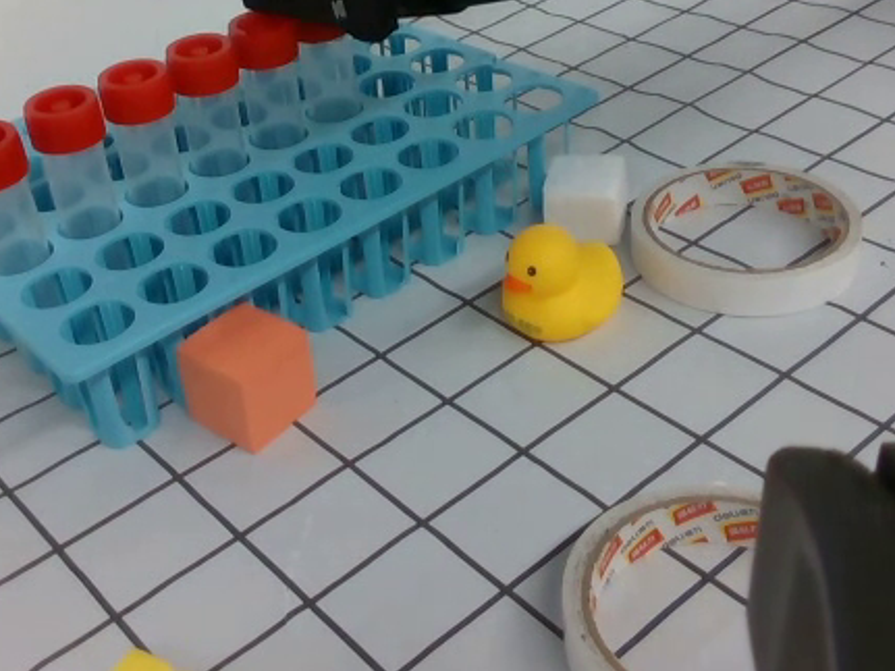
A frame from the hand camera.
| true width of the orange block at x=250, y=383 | 52 millimetres. |
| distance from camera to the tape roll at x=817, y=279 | 489 millimetres. |
